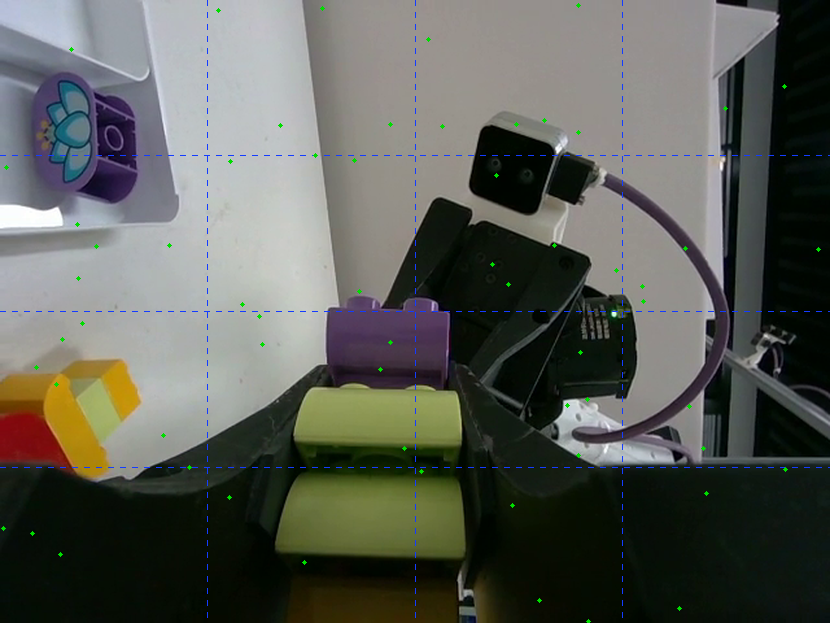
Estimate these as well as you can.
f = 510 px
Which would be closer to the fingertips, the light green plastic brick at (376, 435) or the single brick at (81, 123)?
the light green plastic brick

